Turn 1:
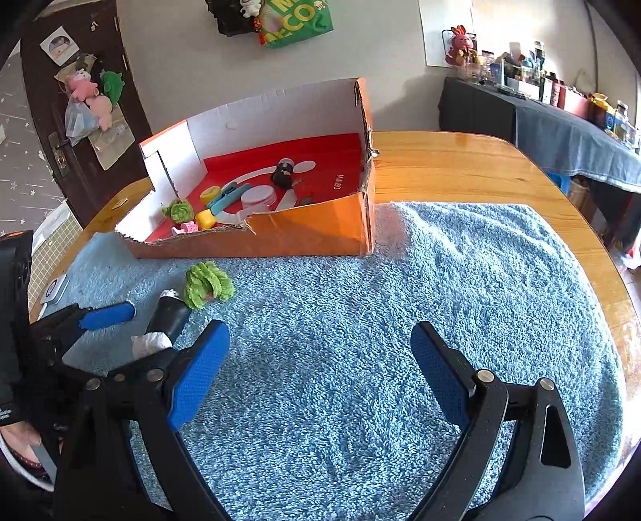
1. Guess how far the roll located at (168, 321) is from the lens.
15.0 centimeters.
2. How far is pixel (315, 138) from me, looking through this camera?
31.2 centimeters.
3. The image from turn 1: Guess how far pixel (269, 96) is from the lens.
28.2 centimeters.
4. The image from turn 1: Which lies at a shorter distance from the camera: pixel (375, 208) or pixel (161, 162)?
Pixel (375, 208).
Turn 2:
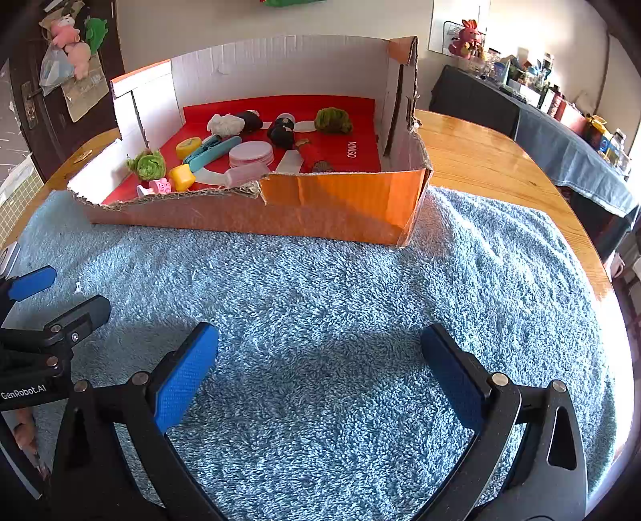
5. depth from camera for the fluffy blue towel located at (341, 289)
12.4 centimeters.
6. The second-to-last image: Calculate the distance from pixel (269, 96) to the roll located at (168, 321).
29.9 centimeters.
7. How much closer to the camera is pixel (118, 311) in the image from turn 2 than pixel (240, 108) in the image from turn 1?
18.6 centimeters.
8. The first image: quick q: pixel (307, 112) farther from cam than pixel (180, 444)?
Yes.
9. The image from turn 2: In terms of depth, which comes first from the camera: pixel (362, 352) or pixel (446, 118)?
Pixel (362, 352).
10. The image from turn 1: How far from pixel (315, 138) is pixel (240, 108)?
12.1 centimeters.
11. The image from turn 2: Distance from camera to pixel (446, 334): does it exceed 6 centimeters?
Yes.
